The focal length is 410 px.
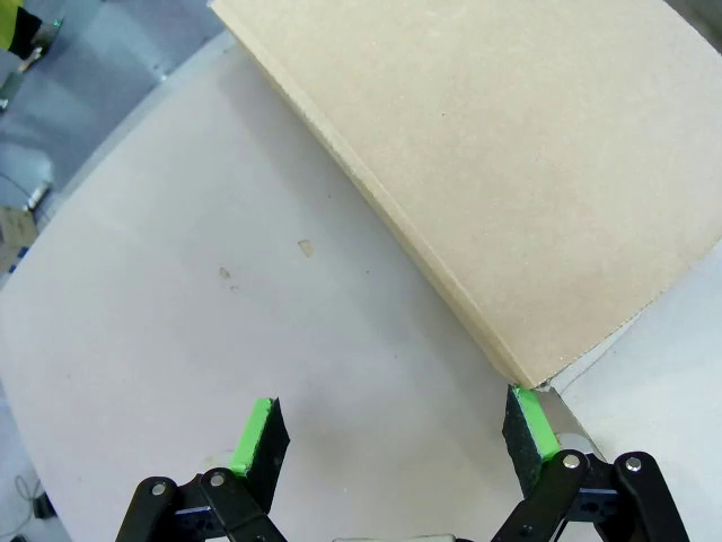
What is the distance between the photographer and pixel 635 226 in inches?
4.61

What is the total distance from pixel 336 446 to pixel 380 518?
0.184 ft

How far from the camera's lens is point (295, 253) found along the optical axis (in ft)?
0.85

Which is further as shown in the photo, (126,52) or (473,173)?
(126,52)

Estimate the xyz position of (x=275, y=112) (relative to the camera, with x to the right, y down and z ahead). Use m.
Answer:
(-0.062, -0.119, 0.277)

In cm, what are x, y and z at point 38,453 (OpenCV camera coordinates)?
(-32.2, 17.6, 29.0)

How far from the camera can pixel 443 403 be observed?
230 millimetres

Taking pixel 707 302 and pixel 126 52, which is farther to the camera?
pixel 126 52

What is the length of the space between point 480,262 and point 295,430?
0.17 meters

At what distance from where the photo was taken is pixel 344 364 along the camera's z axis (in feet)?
0.80

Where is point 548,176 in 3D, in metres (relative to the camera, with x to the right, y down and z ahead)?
(0.061, -0.033, 0.121)

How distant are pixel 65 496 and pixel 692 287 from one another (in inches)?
21.46

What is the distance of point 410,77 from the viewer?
0.13 meters

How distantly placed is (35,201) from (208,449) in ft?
6.32

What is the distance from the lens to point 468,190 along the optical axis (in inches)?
5.07

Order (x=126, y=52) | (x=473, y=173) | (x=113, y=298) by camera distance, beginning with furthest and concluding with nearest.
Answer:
(x=126, y=52)
(x=113, y=298)
(x=473, y=173)

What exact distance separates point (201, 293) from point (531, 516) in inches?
9.82

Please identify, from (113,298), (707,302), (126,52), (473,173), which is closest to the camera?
(473,173)

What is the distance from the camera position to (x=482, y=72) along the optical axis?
0.12 metres

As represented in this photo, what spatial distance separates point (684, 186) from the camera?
115mm

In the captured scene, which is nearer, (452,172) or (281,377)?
(452,172)

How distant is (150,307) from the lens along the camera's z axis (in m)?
0.28

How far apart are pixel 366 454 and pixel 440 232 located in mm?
161
